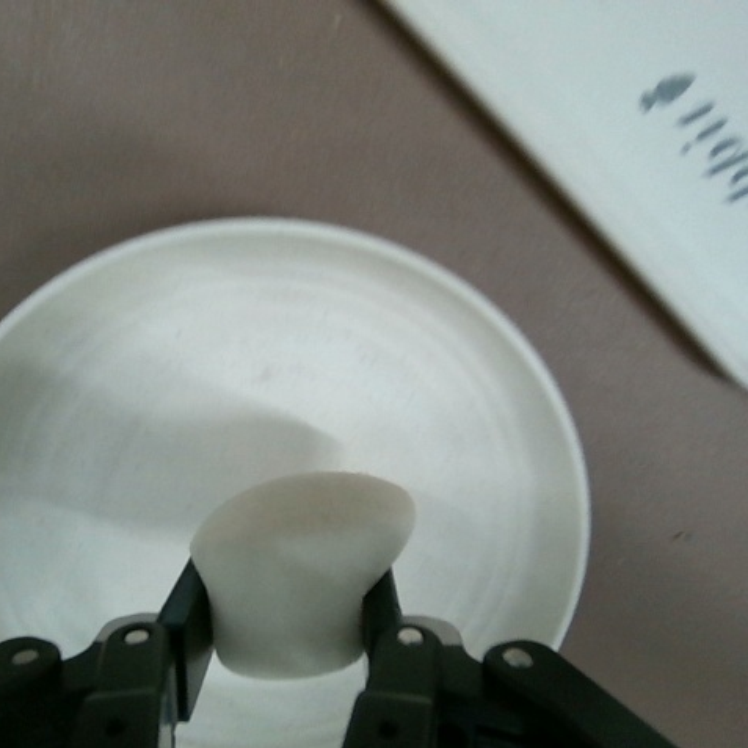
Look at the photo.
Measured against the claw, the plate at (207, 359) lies left.
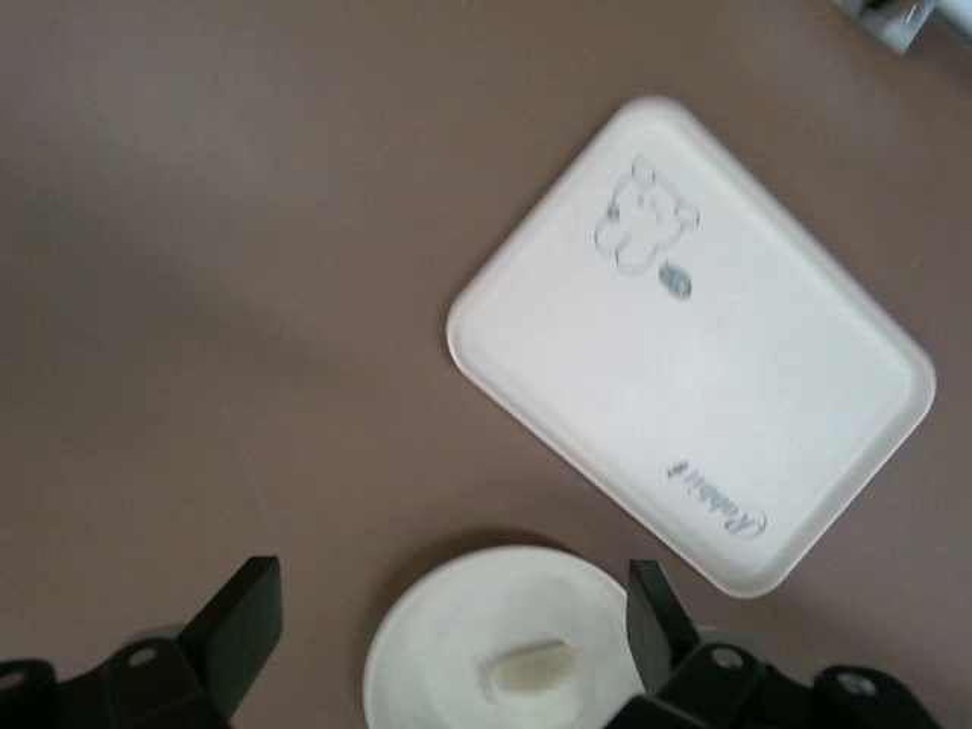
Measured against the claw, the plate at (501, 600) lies right.
